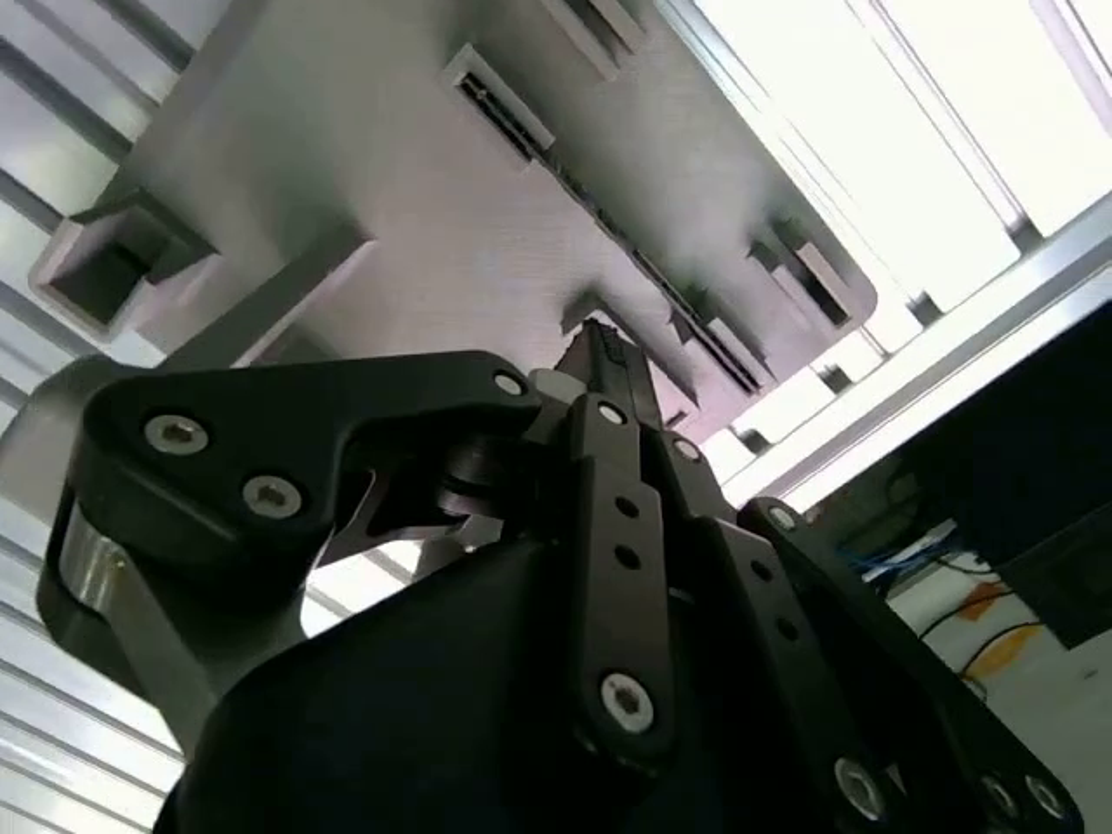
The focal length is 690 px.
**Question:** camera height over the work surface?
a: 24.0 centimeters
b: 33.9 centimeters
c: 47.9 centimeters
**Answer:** a

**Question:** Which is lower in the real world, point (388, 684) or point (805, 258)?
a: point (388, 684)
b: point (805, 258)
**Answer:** b

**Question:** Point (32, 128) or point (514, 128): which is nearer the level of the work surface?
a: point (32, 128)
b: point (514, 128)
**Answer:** a

